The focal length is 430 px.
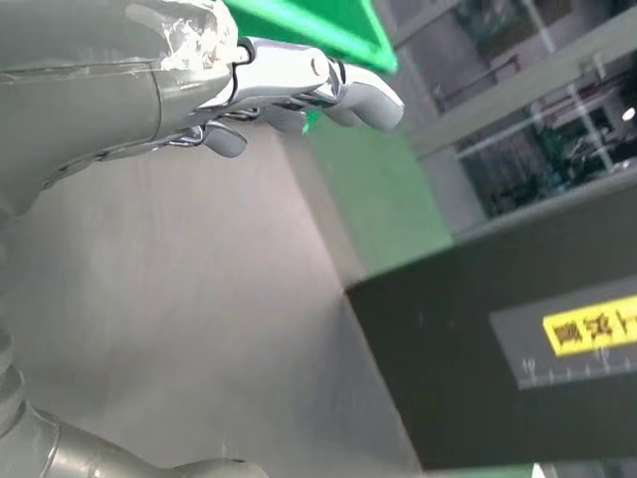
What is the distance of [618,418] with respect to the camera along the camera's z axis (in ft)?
0.815

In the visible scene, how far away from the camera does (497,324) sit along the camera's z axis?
0.903 ft

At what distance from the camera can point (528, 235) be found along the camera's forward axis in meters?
0.260

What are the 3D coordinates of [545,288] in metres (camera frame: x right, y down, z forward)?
(0.134, 0.029, 0.258)

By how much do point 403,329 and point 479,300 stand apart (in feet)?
0.189

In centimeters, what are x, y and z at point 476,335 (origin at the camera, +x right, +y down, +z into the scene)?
(10.2, 6.3, 28.3)

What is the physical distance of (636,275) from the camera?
0.235 metres

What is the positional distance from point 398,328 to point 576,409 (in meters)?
0.115

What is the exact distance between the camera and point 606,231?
239mm

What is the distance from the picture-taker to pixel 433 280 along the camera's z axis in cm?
29.4

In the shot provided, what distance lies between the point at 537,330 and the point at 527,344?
0.011m

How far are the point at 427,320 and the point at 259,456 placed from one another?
0.485ft

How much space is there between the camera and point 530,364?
26.8cm

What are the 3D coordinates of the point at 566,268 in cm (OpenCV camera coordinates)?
(14.2, 1.7, 25.1)

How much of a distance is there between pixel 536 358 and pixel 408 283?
0.294 ft

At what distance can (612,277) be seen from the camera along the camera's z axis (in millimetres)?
240

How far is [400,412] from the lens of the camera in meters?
0.321

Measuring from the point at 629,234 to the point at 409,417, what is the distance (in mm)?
186
